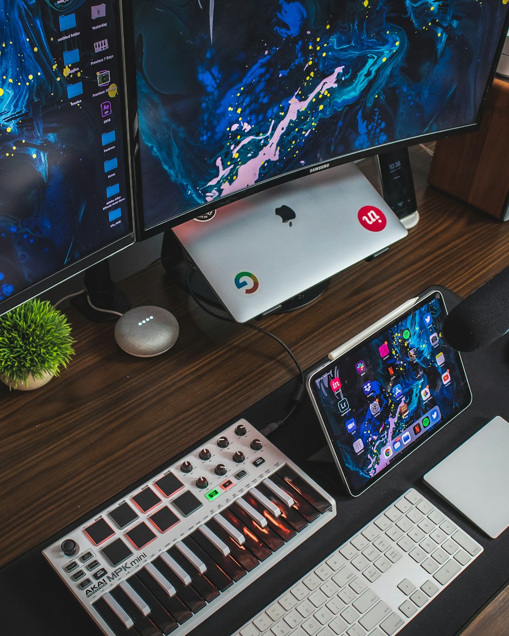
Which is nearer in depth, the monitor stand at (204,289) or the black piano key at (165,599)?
the black piano key
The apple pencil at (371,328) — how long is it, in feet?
0.5 feet
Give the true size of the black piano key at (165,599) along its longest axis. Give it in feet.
0.3 feet
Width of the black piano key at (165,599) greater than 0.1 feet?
nope
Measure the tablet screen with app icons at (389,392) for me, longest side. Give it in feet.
0.8 feet
